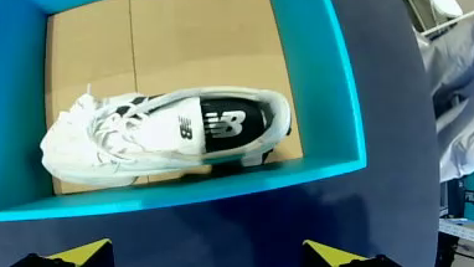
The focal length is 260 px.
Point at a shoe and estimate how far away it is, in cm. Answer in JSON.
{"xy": [118, 139], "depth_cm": 24.6}
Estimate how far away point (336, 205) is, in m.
0.35
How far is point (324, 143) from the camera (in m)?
0.28
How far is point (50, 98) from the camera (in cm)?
32.6
